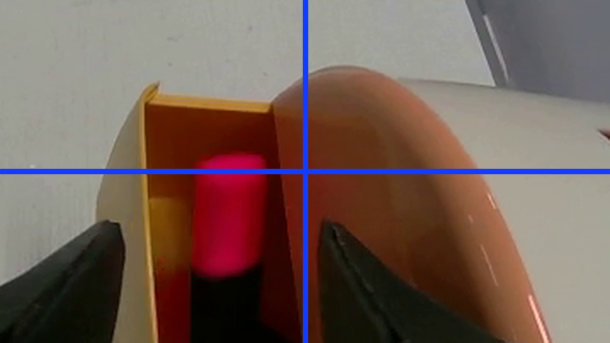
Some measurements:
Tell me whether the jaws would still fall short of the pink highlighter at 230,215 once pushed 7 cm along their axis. no
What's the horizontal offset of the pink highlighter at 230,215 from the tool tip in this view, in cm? 0.1 cm right
